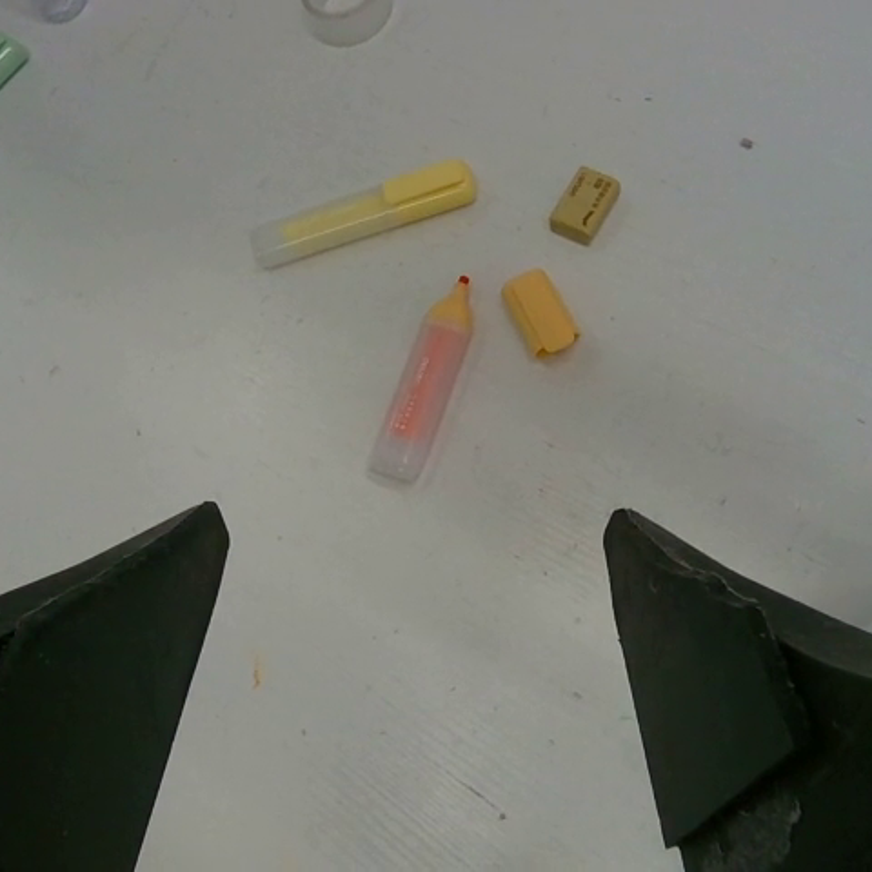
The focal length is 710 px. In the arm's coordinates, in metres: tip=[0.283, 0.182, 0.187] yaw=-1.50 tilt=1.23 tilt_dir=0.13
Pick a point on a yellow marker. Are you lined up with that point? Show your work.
Yellow marker: pixel (436, 189)
Where the gripper would land if lowered vertically: (497, 611)
Error right in the image ≈ -0.023 m
Error up in the image ≈ 0.202 m
Image right, in the arm's axes = (cos(yaw), sin(yaw)) = (cos(-1.50), sin(-1.50)) = (0.071, -0.997)
Image up, in the arm's axes = (-sin(yaw), cos(yaw)) = (0.997, 0.071)
Move = error right * image right + error up * image up = -0.023 * (0.071, -0.997) + 0.202 * (0.997, 0.071) = (0.200, 0.037) m
New position = tip + move = (0.283, 0.182) + (0.200, 0.037) = (0.483, 0.219) m
Length of the move = sqrt(0.200^2 + 0.037^2) = 0.203 m
Lined up (within 0.02 m)? 0.203 >= 0.02, so no
